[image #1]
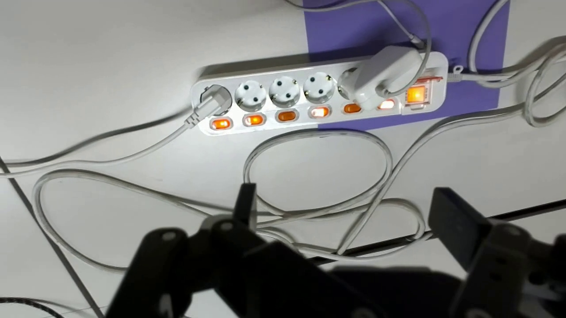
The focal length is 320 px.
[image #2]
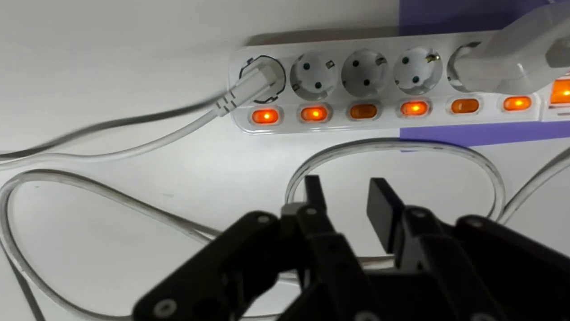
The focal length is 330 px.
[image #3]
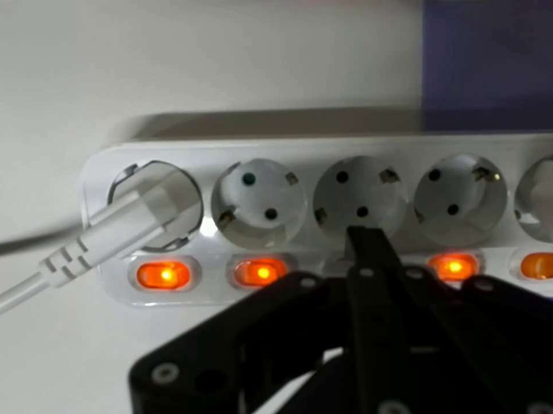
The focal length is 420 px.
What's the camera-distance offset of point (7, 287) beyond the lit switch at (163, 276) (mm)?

42

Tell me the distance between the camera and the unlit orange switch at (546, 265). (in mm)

181

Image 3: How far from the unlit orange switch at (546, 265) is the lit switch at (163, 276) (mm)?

167

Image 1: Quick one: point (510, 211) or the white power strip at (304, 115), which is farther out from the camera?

point (510, 211)

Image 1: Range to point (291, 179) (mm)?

487

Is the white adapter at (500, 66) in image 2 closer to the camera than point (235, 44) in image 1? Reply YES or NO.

YES

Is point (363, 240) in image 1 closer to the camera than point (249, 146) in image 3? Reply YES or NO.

NO

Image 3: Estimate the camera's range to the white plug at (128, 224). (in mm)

156

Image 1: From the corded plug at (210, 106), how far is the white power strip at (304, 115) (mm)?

117

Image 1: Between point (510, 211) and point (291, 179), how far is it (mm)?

373

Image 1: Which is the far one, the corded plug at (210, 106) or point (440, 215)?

corded plug at (210, 106)

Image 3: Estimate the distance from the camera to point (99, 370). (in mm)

235

